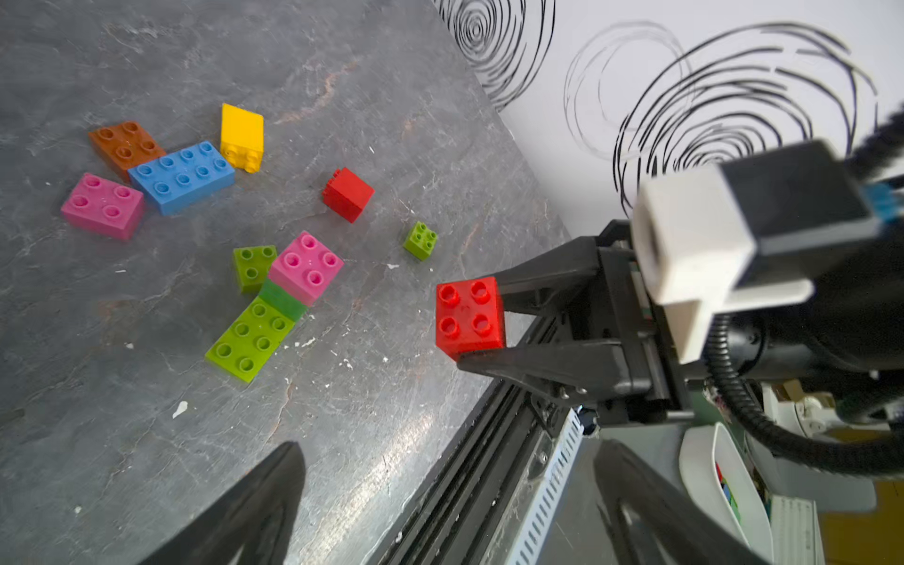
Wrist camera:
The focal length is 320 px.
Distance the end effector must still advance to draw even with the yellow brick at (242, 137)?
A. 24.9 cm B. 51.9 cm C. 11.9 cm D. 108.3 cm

A

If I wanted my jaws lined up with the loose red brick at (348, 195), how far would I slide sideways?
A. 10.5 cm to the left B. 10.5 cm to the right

A

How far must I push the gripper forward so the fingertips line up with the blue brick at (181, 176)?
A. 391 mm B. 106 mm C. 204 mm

C

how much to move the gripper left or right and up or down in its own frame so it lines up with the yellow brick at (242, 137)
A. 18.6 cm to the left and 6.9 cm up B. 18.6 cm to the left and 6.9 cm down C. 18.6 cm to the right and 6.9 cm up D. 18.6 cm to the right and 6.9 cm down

A

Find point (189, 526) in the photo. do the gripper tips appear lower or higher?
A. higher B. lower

A

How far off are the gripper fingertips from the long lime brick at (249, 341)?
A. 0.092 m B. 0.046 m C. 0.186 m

C

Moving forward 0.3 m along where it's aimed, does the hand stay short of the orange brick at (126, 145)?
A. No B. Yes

A

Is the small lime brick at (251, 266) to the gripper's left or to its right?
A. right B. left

B

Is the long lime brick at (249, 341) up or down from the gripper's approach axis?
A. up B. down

B

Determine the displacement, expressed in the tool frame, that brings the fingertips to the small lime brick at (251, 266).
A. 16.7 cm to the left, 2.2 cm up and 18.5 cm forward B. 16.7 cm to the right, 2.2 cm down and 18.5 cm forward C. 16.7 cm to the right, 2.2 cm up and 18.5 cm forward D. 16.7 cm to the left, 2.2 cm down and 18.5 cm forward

D

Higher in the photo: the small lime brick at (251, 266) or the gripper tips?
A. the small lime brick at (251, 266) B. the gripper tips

A

